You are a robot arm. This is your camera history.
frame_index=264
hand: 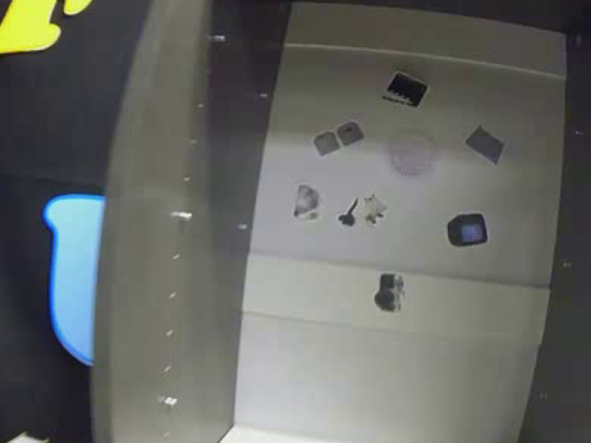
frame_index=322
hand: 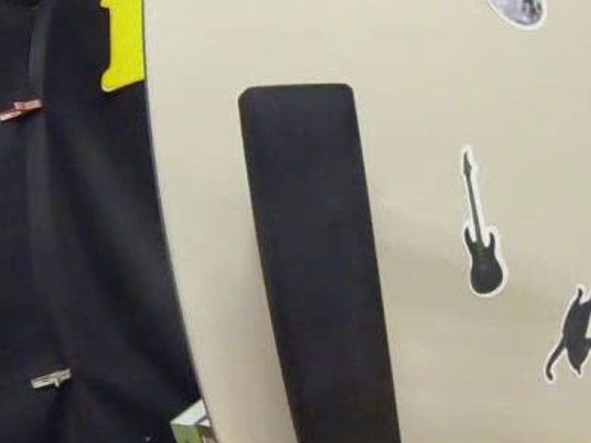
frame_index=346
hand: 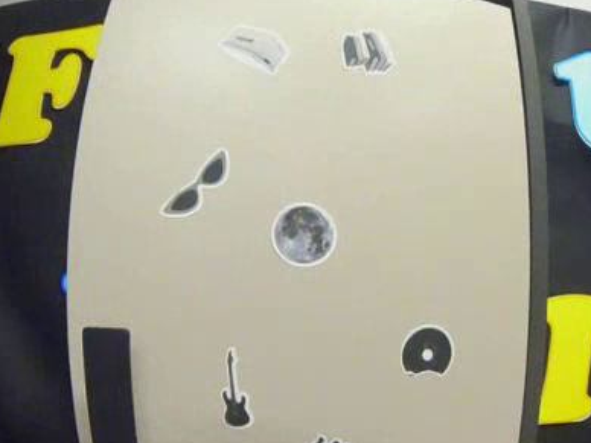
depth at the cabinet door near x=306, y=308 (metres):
0.319
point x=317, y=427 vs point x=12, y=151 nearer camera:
point x=317, y=427
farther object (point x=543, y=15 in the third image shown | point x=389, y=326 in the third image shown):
point x=543, y=15 in the third image shown
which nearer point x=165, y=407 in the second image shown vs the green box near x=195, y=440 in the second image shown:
green box near x=195, y=440 in the second image shown
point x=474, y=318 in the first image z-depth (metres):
0.522
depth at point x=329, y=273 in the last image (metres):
0.324
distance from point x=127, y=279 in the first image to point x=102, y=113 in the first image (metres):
0.453
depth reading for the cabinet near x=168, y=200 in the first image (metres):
0.348
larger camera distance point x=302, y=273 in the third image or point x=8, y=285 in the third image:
point x=8, y=285 in the third image
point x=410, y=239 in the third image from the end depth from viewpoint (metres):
0.550
